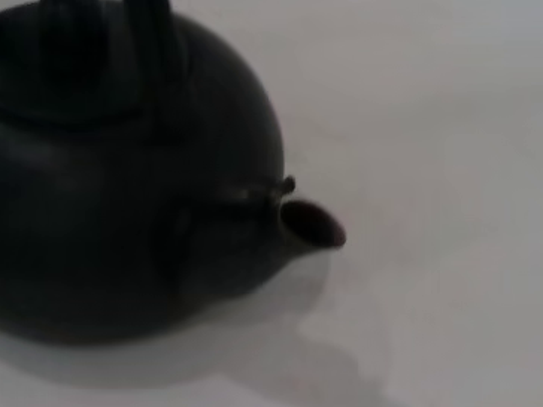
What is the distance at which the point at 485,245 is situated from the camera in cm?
34.8

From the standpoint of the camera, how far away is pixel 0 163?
256 millimetres

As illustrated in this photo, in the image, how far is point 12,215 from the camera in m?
0.256

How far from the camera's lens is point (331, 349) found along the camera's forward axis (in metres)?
0.307

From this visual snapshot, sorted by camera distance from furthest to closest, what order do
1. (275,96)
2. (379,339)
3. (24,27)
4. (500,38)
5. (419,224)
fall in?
(500,38) > (275,96) > (419,224) > (379,339) > (24,27)

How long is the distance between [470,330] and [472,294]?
1.7 centimetres

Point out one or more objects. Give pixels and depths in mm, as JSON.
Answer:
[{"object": "teapot", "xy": [85, 221], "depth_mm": 255}]

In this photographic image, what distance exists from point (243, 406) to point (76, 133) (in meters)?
0.102

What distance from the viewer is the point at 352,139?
39.5 cm

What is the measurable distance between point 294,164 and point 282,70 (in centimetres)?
7.1

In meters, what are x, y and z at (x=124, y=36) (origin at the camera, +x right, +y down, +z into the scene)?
(-0.045, -0.051, 0.276)

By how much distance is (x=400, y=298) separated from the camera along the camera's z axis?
32.5 centimetres

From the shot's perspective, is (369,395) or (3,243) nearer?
(3,243)

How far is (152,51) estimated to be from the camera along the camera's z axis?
24.9 cm

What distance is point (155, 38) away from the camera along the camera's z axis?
0.811 feet

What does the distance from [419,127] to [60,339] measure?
0.193m

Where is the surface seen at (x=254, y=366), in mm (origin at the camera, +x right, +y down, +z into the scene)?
(-6, 54, 301)

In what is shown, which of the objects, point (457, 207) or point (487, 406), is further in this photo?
point (457, 207)
